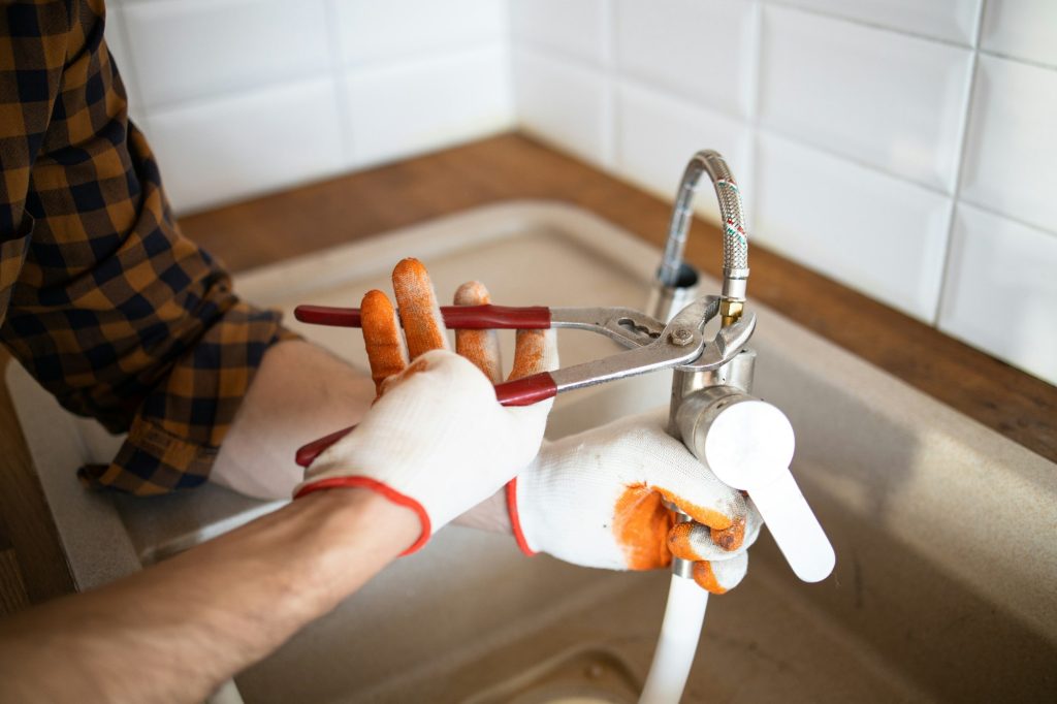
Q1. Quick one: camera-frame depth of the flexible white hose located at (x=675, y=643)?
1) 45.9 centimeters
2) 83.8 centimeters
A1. 2

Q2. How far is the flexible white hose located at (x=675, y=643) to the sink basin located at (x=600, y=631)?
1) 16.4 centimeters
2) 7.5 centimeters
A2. 1

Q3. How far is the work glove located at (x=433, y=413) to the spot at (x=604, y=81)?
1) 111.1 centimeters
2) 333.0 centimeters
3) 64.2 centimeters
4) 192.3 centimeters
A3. 3

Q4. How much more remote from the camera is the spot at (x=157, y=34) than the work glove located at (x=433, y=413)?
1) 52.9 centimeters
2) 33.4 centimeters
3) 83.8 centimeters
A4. 1

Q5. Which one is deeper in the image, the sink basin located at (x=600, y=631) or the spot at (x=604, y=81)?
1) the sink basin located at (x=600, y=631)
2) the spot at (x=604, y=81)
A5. 2

